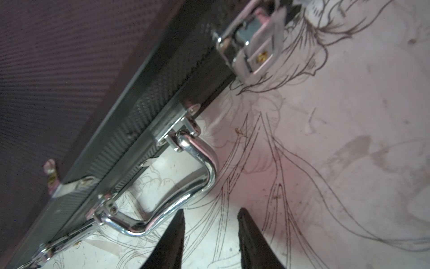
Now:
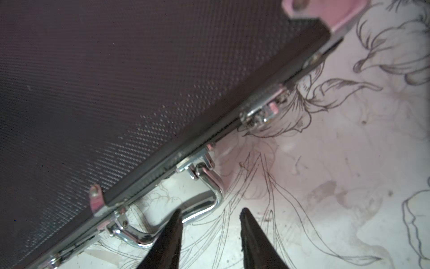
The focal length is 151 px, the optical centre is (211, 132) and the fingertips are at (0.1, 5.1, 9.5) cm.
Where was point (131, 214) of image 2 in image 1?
[125, 202]
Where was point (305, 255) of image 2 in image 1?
[330, 239]
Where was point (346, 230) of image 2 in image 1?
[391, 203]
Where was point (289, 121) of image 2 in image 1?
[296, 63]
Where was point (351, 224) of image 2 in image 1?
[399, 193]
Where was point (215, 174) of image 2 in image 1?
[206, 145]
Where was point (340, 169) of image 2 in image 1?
[376, 117]
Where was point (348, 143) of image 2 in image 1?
[386, 78]
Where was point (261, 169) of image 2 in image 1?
[263, 132]
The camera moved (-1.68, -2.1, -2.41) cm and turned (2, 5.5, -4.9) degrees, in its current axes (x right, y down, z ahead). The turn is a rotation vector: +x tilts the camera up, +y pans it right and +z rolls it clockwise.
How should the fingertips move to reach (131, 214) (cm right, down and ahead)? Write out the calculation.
Same point in image 1: (125, 202)
Lens distortion: small
Without the rotation = (125, 202) rotated by (-2, -5.5, 4.9) degrees = (96, 204)
Disparity in x = 96 − 131 = -35 px
Pixels from centre = 96 − 211 = -115 px
Depth = (focal length × move right − pixels from centre × move ahead) / disparity = (151 × (-1.68) − (-115) × (-2.41)) / (-35) = (-253.68 − 277.15) / (-35) = -530.83 / (-35) = 15.2 cm
Right of the camera ≈ -8.1 cm
Down from the camera ≈ 7.8 cm
Offset = (right, down, depth) − fingertips = (-8.1, 7.8, 15.2) − (0.1, 5.1, 9.5) = (-8.2, 2.7, 5.7) cm
If I closed now, would that point be between the fingertips? no
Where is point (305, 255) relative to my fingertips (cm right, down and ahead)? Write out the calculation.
Same point in image 1: (330, 239)
Lens distortion: small
Without the rotation = (330, 239) rotated by (-2, -5.5, 4.9) degrees = (302, 249)
Disparity in y = 249 − 255 = -6 px, too small to triangulate
Depth by eye ≈ 10.7 cm
Right of the camera ≈ 6.7 cm
Down from the camera ≈ 8.2 cm
Offset = (right, down, depth) − fingertips = (6.7, 8.2, 10.7) − (0.1, 5.1, 9.5) = (6.6, 3.1, 1.2) cm
If I closed now, would that point be between the fingertips? no
